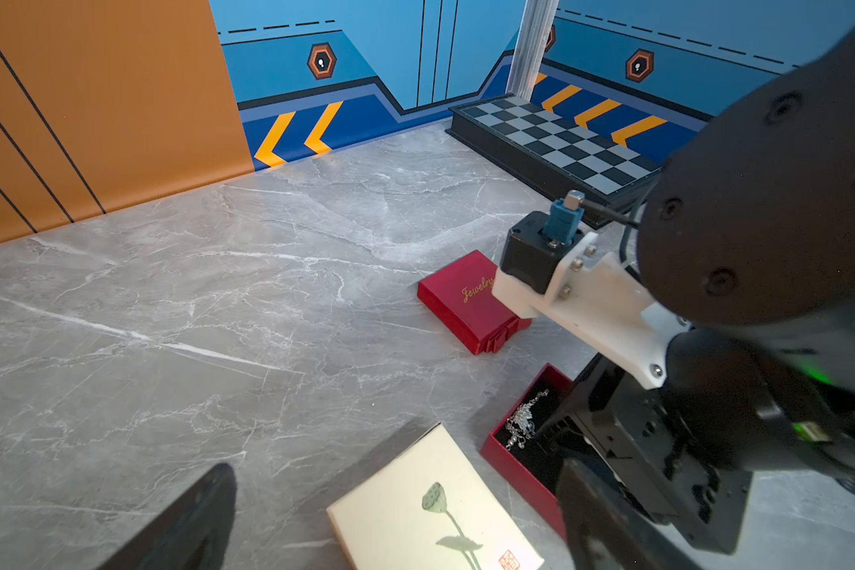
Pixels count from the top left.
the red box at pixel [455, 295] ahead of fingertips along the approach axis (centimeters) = 23.0
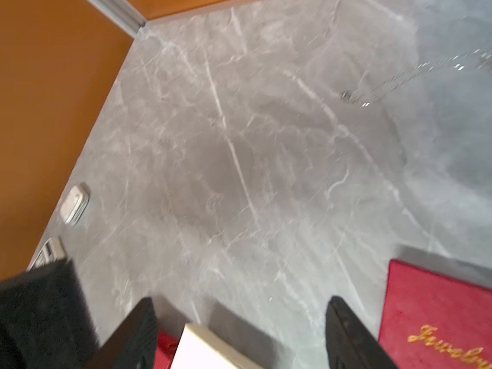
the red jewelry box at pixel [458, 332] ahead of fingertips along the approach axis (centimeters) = 5.9
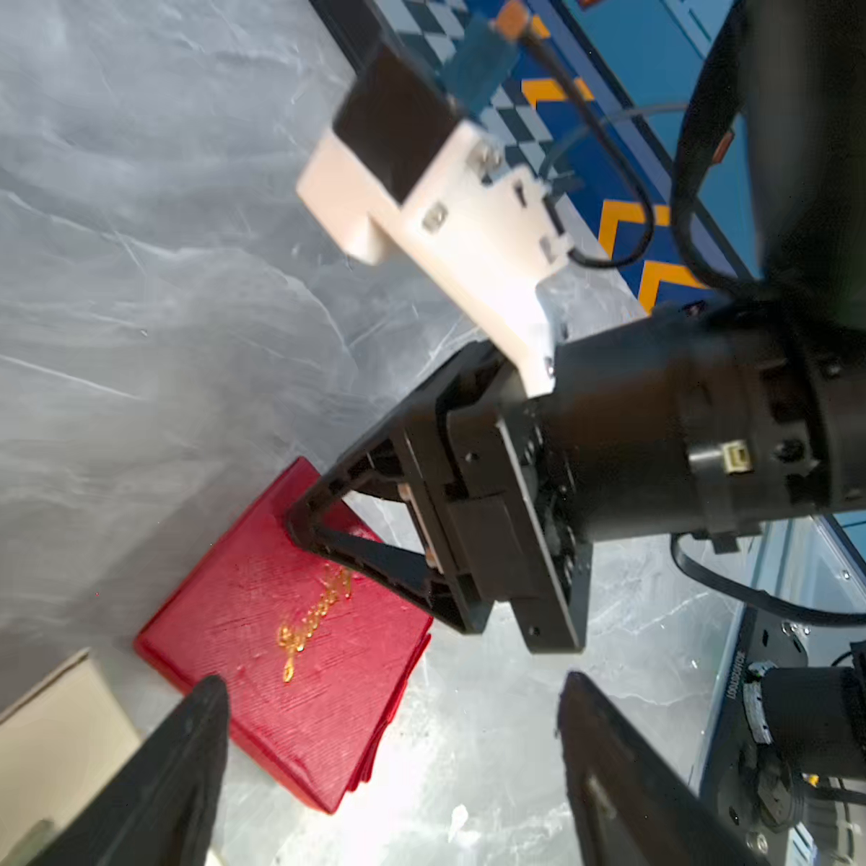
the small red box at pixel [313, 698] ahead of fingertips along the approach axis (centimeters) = 5.0
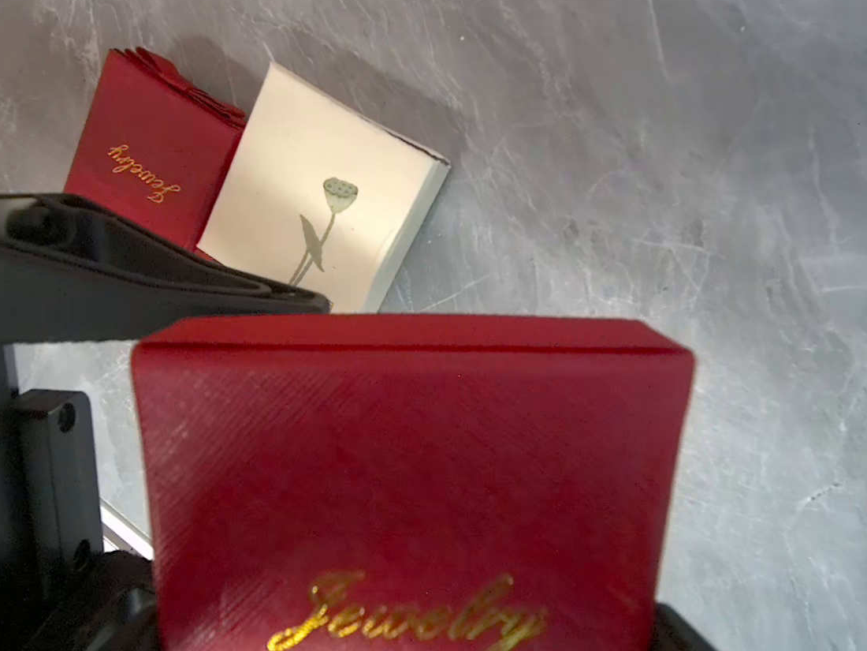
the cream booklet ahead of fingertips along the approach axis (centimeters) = 17.2
